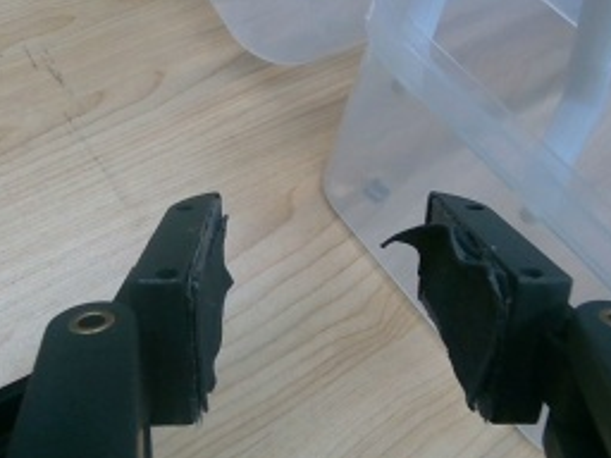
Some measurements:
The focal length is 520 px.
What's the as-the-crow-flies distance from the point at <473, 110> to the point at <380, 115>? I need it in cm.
4.7 cm
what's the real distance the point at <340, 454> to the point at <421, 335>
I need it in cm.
6.2 cm
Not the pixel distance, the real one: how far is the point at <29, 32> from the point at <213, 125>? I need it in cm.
11.2 cm
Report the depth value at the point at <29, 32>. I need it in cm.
26.9 cm
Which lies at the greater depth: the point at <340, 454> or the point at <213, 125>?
the point at <213, 125>
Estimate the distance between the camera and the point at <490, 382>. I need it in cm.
8.5 cm
